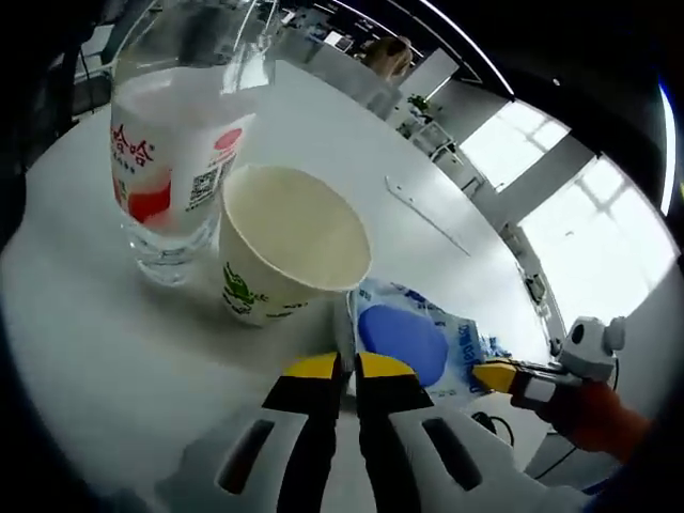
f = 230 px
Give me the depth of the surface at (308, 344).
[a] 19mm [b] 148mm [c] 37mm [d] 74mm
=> b
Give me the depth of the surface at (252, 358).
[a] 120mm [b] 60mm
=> a
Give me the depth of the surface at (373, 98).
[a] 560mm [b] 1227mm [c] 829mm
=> c
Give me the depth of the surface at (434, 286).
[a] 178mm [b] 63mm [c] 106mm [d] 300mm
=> d
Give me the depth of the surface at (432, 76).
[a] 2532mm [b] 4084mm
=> b
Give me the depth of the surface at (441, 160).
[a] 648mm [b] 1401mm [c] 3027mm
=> c
